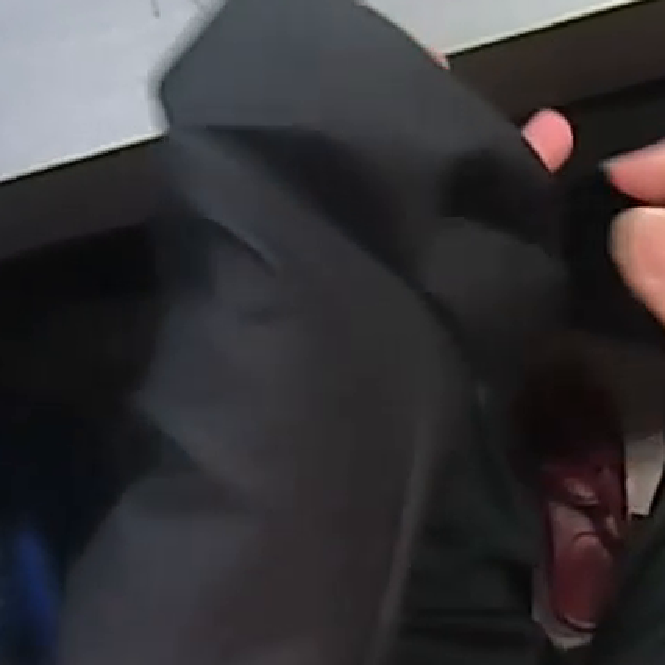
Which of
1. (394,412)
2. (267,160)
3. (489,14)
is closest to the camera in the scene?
(267,160)

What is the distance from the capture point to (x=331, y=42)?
27.6 cm

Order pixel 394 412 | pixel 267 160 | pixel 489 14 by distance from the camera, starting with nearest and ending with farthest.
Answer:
pixel 267 160, pixel 394 412, pixel 489 14

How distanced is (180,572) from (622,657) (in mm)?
288

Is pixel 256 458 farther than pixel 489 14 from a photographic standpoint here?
No

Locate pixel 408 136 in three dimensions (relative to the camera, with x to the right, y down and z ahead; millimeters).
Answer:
(19, -49, 277)

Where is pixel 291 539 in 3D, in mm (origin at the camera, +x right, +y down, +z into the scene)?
(-11, 54, 286)

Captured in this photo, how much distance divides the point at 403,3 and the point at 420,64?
16.3 centimetres

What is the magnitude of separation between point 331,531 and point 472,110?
0.116 metres

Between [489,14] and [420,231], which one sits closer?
[420,231]

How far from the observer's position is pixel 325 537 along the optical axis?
0.953 feet

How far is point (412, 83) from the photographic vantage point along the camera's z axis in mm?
280

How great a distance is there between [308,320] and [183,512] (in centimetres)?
6.0

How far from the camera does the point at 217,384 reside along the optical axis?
0.272 metres

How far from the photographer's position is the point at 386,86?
0.278 metres

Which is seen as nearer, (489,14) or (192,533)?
(192,533)

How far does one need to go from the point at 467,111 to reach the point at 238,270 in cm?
7.4

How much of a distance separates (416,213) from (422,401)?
54mm

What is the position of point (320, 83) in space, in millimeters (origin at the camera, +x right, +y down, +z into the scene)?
(-3, -61, 274)

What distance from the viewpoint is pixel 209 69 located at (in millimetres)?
274

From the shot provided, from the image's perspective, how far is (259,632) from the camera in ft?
0.953

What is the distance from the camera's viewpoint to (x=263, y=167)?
0.885 ft

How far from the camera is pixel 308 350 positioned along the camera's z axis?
0.280 meters
